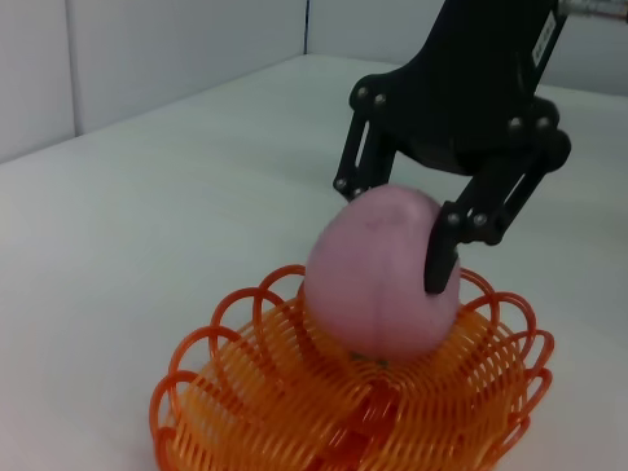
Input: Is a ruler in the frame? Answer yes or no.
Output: no
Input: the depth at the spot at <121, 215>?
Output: 46.6 centimeters
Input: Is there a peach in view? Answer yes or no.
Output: yes
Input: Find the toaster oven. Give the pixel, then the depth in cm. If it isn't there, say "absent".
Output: absent
